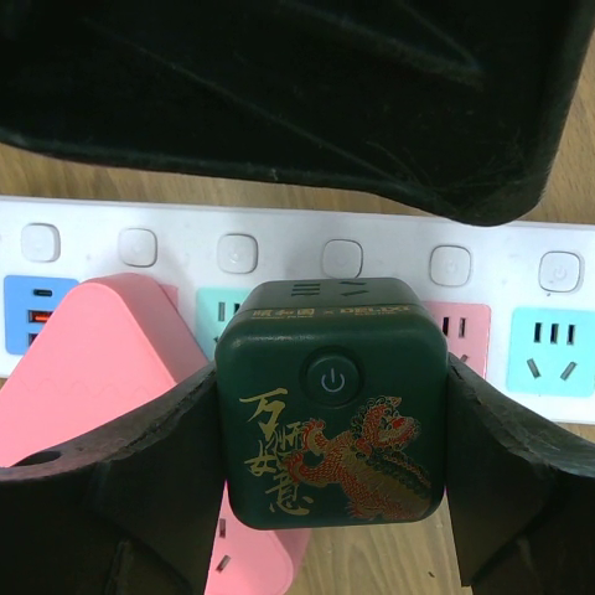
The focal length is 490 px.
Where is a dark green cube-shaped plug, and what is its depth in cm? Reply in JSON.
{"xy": [334, 366], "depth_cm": 11.4}
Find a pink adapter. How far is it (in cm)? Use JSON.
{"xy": [117, 346], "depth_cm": 17.3}
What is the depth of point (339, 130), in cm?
6.4
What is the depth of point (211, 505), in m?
0.115
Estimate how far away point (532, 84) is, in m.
0.056
